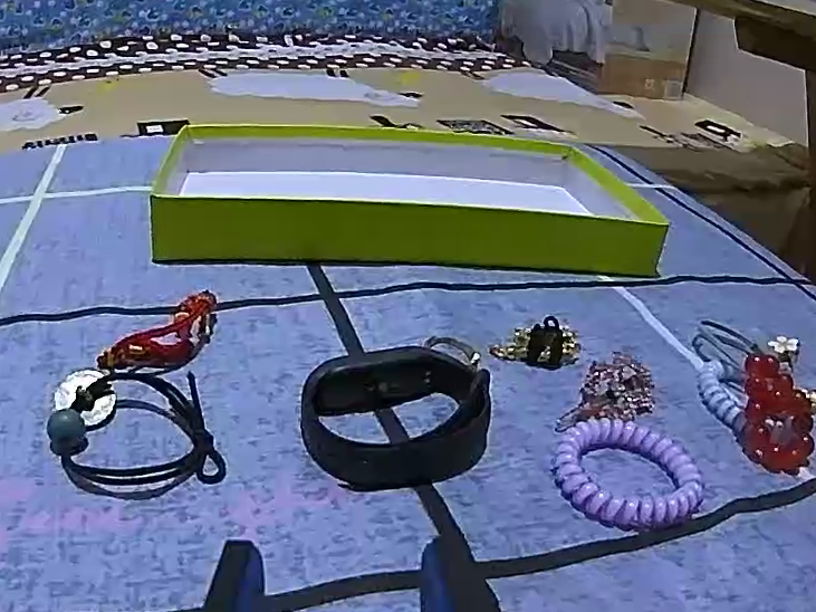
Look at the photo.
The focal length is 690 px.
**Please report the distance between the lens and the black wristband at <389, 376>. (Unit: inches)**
9.5 in.

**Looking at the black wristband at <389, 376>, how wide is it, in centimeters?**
6.1 cm.

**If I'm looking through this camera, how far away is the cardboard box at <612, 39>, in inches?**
49.1 in.

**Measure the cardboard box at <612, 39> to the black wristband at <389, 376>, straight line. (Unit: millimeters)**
1361 mm.

